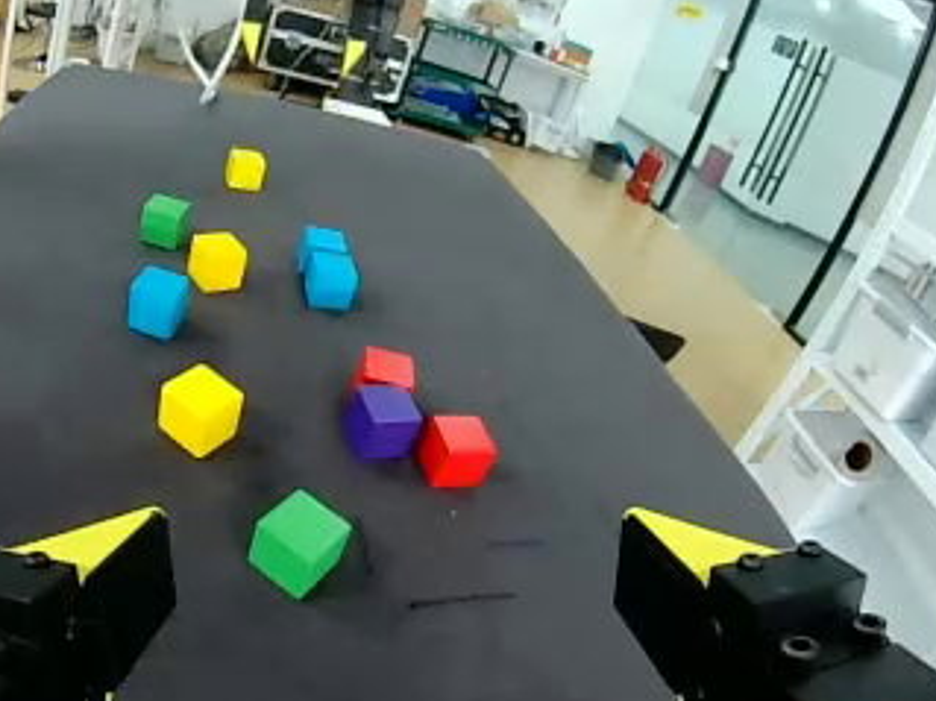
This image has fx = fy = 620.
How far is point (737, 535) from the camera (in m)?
0.38
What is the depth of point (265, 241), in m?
0.51
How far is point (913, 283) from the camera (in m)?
1.44
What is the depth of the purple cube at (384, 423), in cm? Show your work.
True size: about 4.0 cm
Opposite edges: (347, 423), (421, 423)
Size in pixels = 421 - 347 = 74 px
Depth = focal length * true size / size in pixels = 620 * 4.0 / 74 = 33.5 cm
